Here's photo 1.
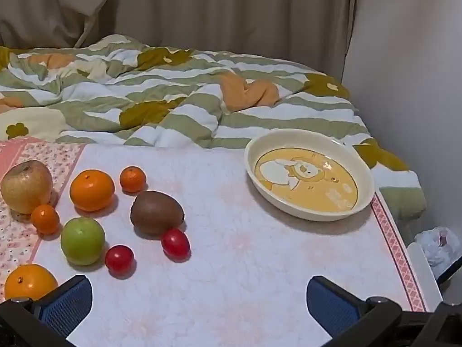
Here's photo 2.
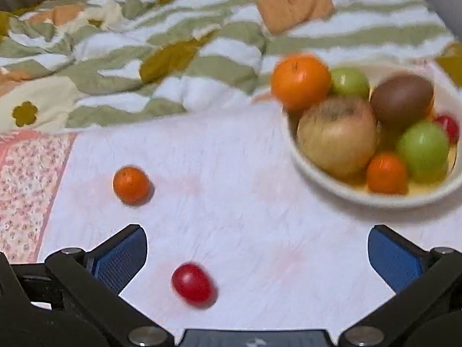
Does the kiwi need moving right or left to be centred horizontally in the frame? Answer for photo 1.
right
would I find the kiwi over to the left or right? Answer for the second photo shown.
right
